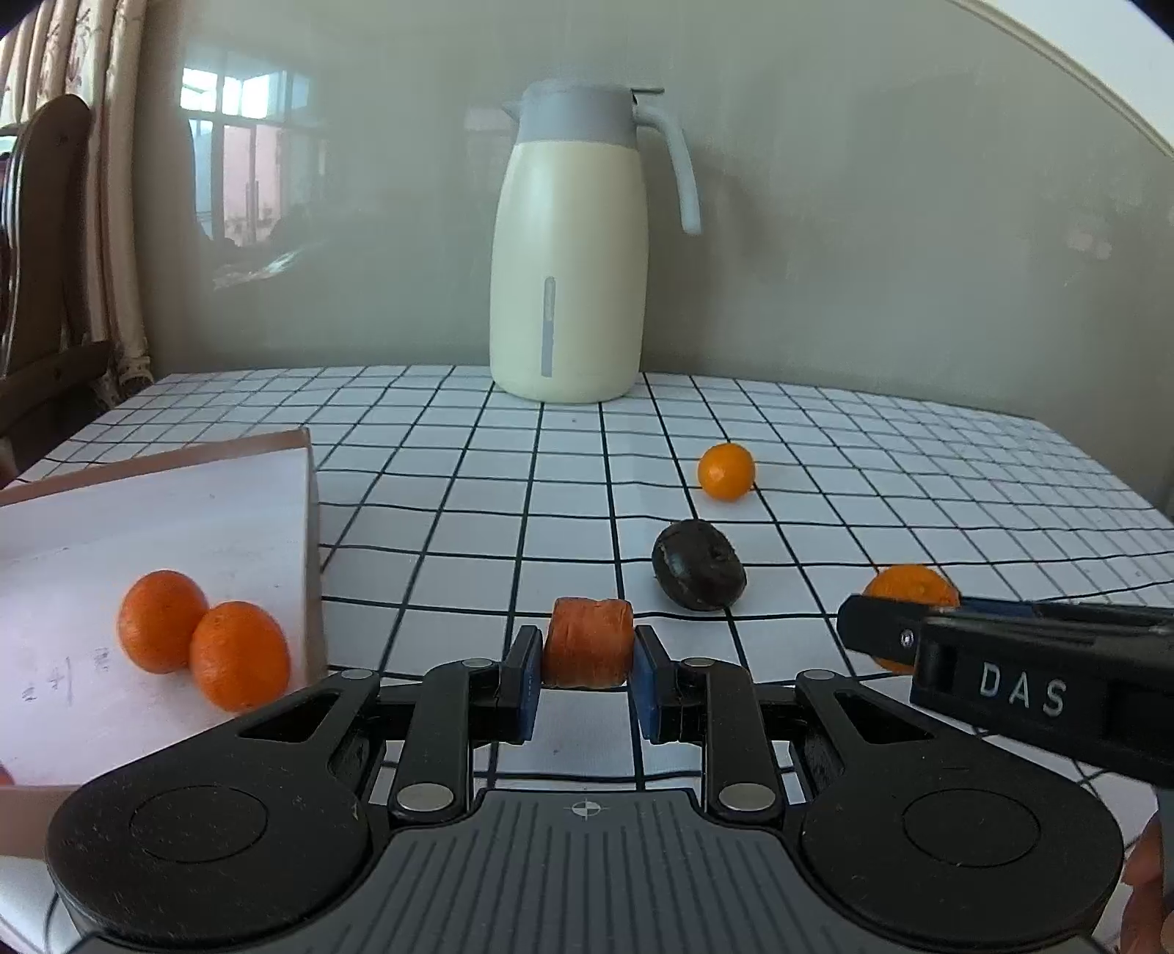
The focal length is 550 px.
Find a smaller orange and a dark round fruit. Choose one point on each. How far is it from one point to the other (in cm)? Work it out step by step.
Smaller orange: pixel (727, 465), depth ≈ 31.1 cm
Dark round fruit: pixel (698, 571), depth ≈ 22.3 cm
Offset across the image ≈ 6.1 cm
Depth offset = 31.1 - 22.3 = 8.8 cm
Distance = √(offset across the image² + depth offset²) = √(6.1² + 8.8²) = 10.7 cm
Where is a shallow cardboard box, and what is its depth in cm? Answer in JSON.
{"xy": [226, 514], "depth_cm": 26.0}
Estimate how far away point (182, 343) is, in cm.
53.4
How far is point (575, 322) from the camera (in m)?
0.41
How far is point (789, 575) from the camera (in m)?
0.26
